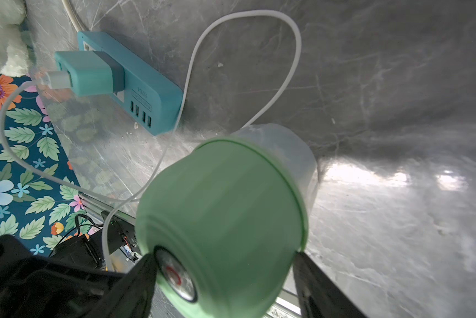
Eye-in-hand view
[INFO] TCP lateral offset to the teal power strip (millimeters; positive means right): -70
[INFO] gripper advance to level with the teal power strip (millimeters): 123
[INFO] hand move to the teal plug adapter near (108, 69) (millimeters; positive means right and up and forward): (-113, 78, 136)
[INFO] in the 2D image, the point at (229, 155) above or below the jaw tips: above
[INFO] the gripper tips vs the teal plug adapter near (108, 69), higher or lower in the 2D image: lower
